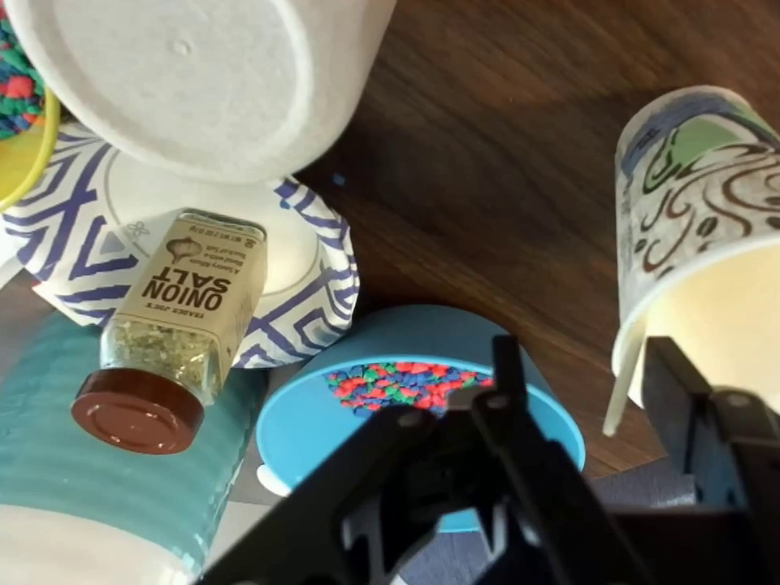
- the white container depth value: 14.1 centimeters.
- the cup distance from viewpoint: 16.8 centimeters.
- Euclidean distance the white container near (188, 72) to the onion salt jar near (184, 324): 13.8 centimeters.
- the onion salt jar length: 11.8 centimeters.
